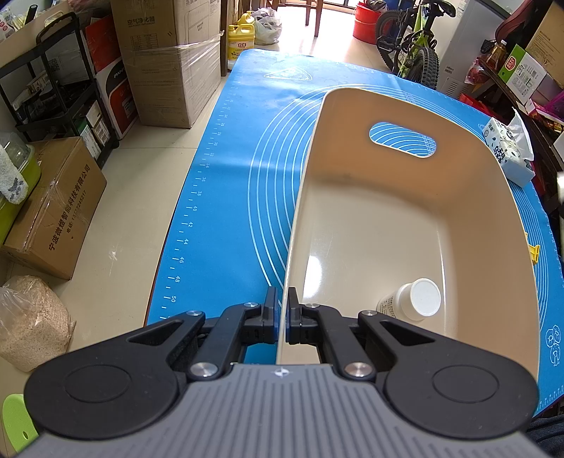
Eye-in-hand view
how far is the white-capped bottle @ <416, 299> from the blue mat @ <247, 148> in real life -> Around 0.257 m
how far is the spot at pixel <211, 263> from the beige bin @ <486, 197> in real life -> Around 0.292 m
how far is the spot at pixel <348, 341> from the spot at pixel <207, 116> in real life -> Around 1.104 m
how far is the spot at pixel <374, 253> from the spot at pixel <343, 173> in real life -> Around 0.099 m
